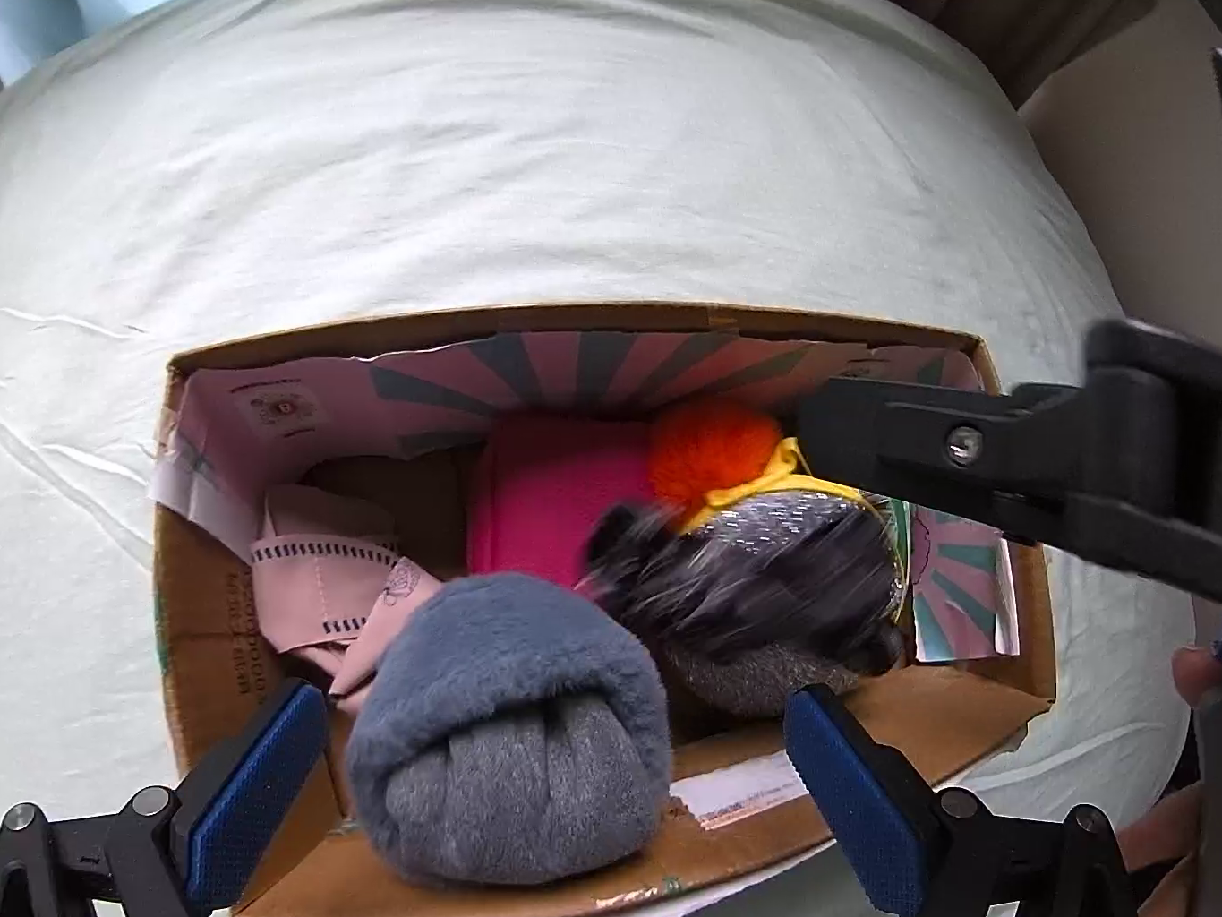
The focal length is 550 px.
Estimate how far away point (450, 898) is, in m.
0.130
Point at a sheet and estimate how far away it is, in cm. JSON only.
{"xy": [468, 177], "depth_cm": 25.5}
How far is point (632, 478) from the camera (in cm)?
19.1
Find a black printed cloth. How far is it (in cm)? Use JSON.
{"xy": [746, 589], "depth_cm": 16.5}
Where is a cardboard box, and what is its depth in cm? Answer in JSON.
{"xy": [746, 846], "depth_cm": 13.7}
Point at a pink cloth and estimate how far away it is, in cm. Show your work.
Location: (558, 495)
Edges: (469, 492), (616, 505)
Apparent span = sqrt((616 - 469)^2 + (505 - 492)^2) = 148 px
Physical span ≈ 5.2 cm
Depth = focal length * physical span / apparent span = 550 * 5.2 / 148 = 19.3 cm
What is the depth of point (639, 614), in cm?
17.1
